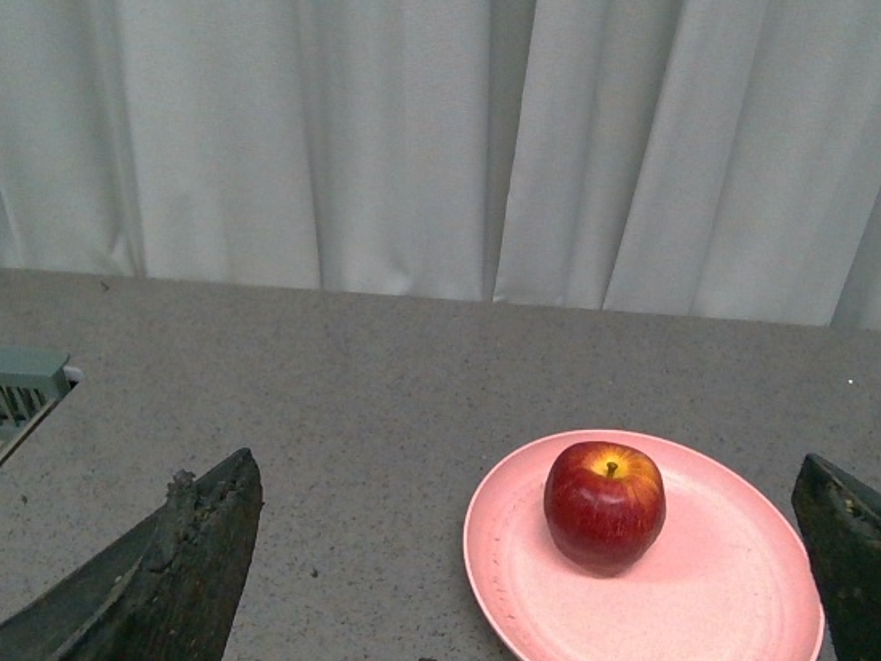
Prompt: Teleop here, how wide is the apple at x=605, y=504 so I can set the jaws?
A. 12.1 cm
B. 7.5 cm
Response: B

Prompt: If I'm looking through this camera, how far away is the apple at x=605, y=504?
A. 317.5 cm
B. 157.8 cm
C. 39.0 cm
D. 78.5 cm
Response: C

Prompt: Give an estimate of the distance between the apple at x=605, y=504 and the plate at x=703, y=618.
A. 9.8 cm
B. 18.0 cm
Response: A

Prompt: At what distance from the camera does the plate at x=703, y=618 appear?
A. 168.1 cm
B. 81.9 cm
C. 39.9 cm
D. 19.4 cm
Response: C

